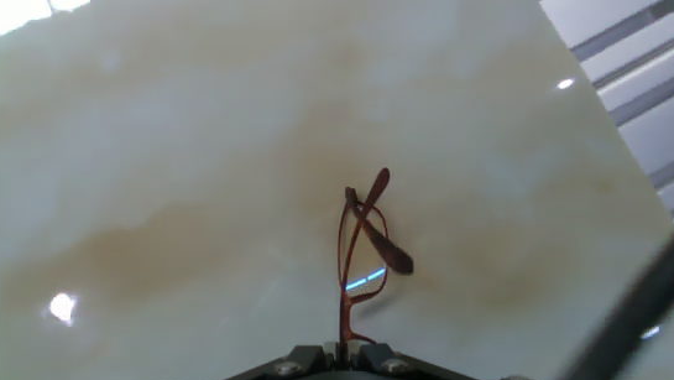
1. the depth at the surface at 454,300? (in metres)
0.298m.
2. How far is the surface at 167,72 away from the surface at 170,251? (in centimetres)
9.8cm.
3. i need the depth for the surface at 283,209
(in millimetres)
306mm.
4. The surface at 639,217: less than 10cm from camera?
No.
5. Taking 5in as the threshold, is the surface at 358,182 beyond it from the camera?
Yes.
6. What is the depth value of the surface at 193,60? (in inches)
12.2in.
